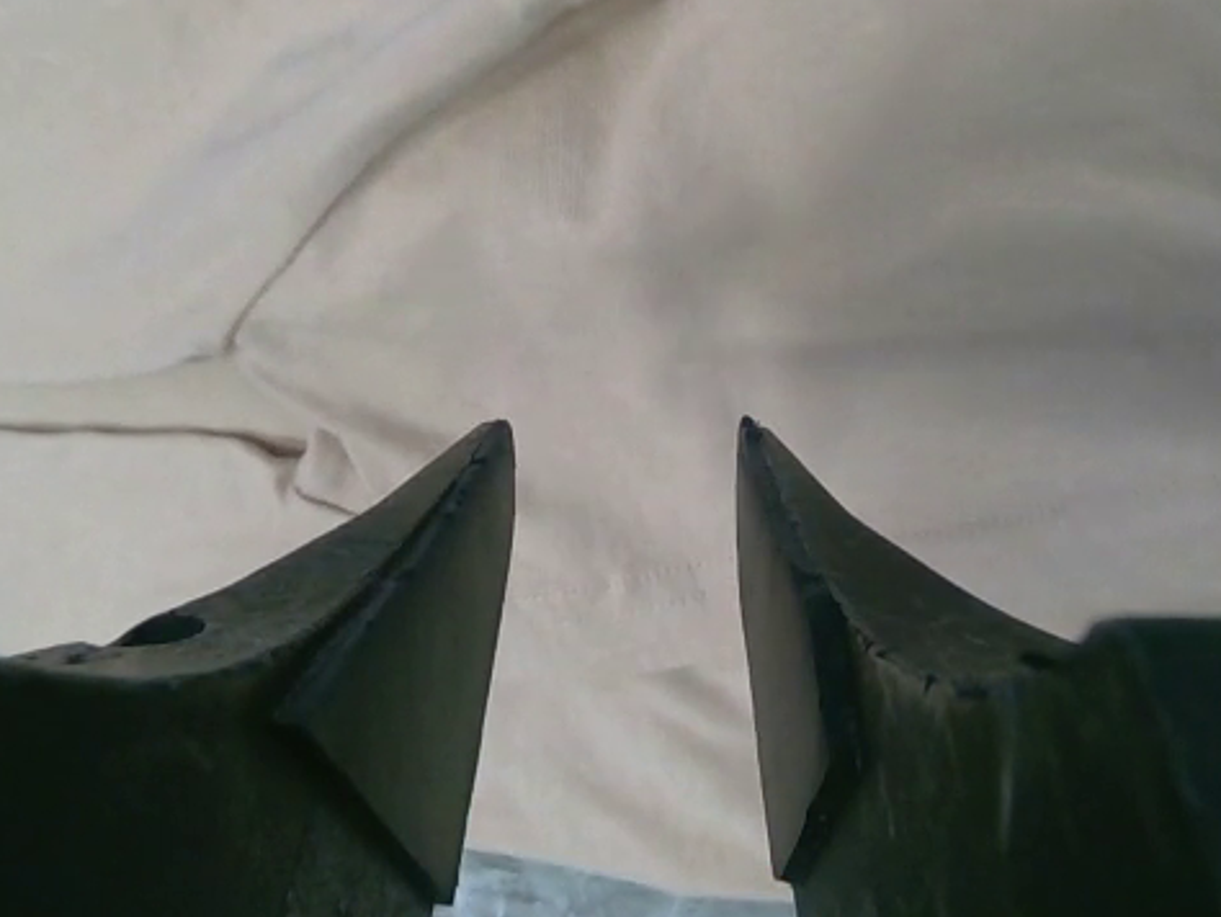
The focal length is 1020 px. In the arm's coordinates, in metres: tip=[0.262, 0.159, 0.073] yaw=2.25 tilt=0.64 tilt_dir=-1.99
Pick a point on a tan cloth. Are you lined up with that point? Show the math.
Tan cloth: pixel (964, 112)
Going straight down, the gripper lands at: (731, 328)
Gap right in the image ≈ 0.042 m
Gap up in the image ≈ 0.047 m
Image right, in the arm's axes = (cos(yaw), sin(yaw)) = (cos(2.25), sin(2.25)) = (-0.628, 0.778)
Image up, in the arm's axes = (-sin(yaw), cos(yaw)) = (-0.778, -0.628)
Move = gap right × image right + gap up × image up = 0.042 × (-0.628, 0.778) + 0.047 × (-0.778, -0.628) = (-0.063, 0.003) m
New position = tip + move = (0.262, 0.159) + (-0.063, 0.003) = (0.199, 0.162) m
Distance to move = √((-0.063)² + 0.003²) = 0.063 m
Lined up (within 0.02 m)? 0.063 ≥ 0.02, so no
